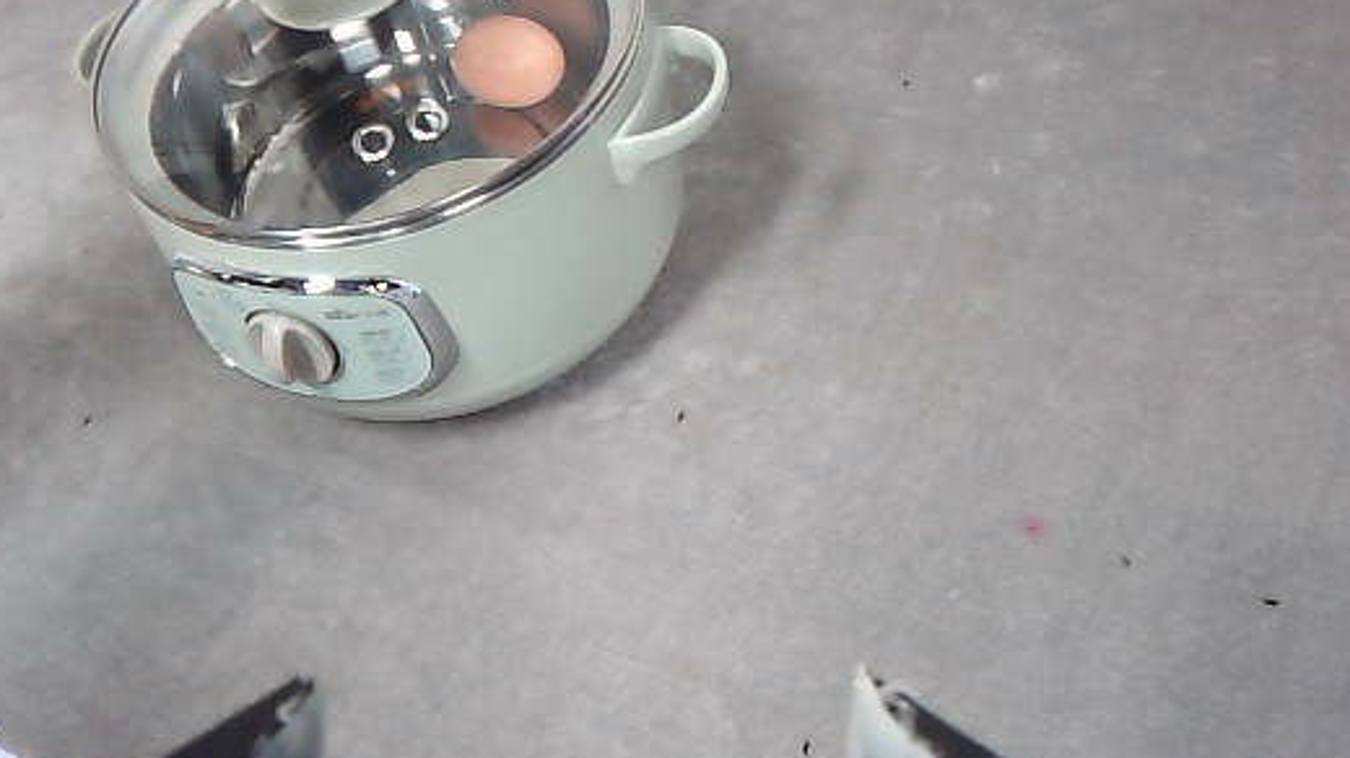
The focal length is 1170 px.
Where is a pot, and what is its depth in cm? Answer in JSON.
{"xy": [458, 279], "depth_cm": 45.6}
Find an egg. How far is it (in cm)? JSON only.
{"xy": [512, 55], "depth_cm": 55.4}
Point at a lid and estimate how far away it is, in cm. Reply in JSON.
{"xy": [325, 97], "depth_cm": 55.8}
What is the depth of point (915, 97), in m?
0.610
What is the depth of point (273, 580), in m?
0.518
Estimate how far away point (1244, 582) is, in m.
0.450
